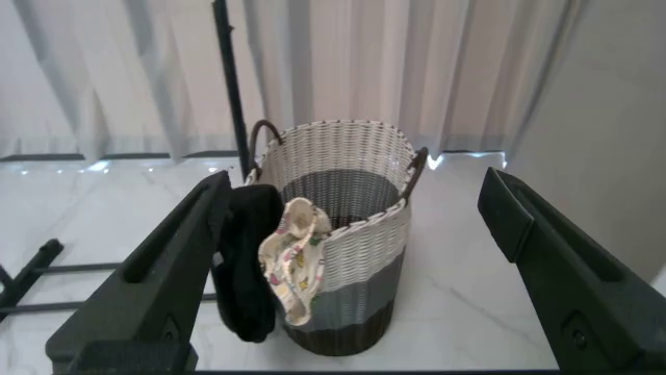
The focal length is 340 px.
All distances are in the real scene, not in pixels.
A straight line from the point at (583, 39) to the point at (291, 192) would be 3.4 ft long.
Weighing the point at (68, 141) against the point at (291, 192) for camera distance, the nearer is the point at (291, 192).
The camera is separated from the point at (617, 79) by 3.1 ft.
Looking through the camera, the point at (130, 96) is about 4.9 ft away.
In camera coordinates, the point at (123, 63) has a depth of 4.6 ft.
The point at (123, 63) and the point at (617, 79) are 5.8 ft apart.
